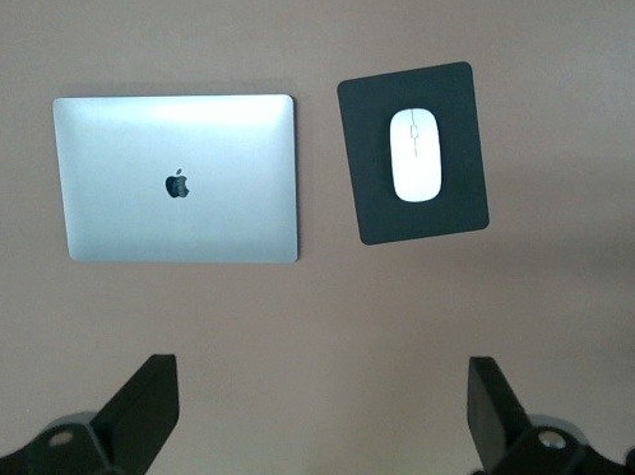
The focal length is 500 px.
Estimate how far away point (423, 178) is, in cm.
59.7
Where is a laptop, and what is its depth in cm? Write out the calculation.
Position in the image: (172, 177)
Edges: (61, 182), (294, 177)
Span in pixels = √((294 - 61)² + (182 - 177)²) = 233 px
True span ≈ 30.4 cm
Distance from the camera = focal length · true span / span in pixels = 500 · 30.4 / 233 = 65.2 cm
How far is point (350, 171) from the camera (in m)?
0.62
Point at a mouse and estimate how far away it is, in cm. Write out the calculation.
Position in the image: (413, 126)
Edges: (415, 108), (415, 201)
Span in pixels = 201 - 108 = 93 px
True span ≈ 11.2 cm
Distance from the camera = focal length · true span / span in pixels = 500 · 11.2 / 93 = 60.2 cm
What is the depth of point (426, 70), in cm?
59.7
